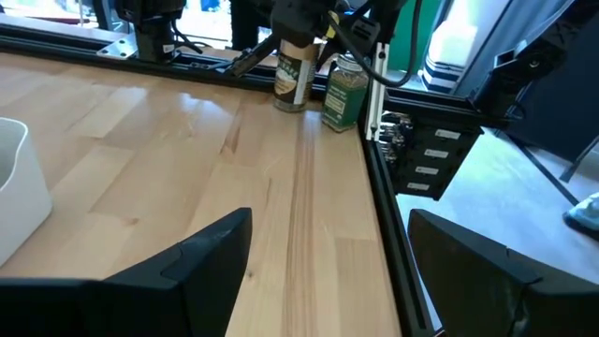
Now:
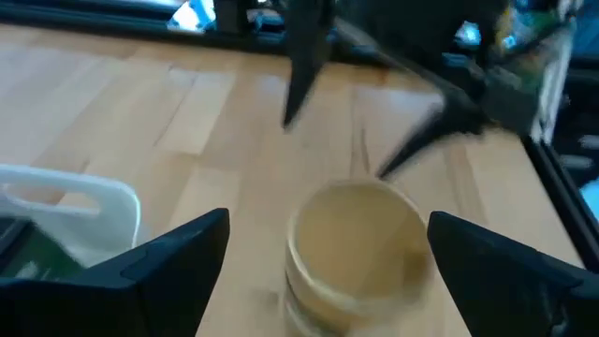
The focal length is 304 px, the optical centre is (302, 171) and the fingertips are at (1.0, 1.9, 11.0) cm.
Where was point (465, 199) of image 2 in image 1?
[301, 178]
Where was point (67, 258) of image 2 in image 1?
out of view
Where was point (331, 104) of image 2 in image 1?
[220, 111]
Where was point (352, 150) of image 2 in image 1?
[226, 139]
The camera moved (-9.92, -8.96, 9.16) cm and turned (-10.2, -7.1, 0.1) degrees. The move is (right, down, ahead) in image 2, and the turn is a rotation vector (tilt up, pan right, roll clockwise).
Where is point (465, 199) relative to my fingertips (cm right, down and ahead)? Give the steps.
Match in image 1: (301, 178)
Lens distortion: small
Corrected for the turn = (301, 178) rotated by (10.2, 7.1, -0.1) degrees = (339, 123)
Shift in x = 339 - 465 = -126 px
Pixels from centre = 339 - 302 = 37 px
Depth = (focal length * move right - pixels from centre * move ahead) / shift = (304 * (-9.92) - 37 * 9.16) / (-126) = (-3015.68 - 338.92) / (-126) = -3354.6 / (-126) = 26.6 cm
Right of the camera: about 14.4 cm
Down from the camera: about 2.5 cm
From the fingertips = (right, down, depth) - fingertips = (14.4, 2.5, 26.6) - (1.0, 1.9, 11.0) = (13.4, 0.6, 15.6) cm
If I closed now, would that point be between the fingertips? no
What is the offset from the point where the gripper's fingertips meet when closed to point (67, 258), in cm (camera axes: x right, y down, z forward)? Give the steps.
Match in image 1: out of view, so can't triangulate
Estimated depth: about 16.5 cm
Right of the camera: about -12.9 cm
Down from the camera: about 4.8 cm
From the fingertips = (right, down, depth) - fingertips = (-12.9, 4.8, 16.5) - (1.0, 1.9, 11.0) = (-13.9, 2.9, 5.5) cm
If I closed now, would that point be between the fingertips? no
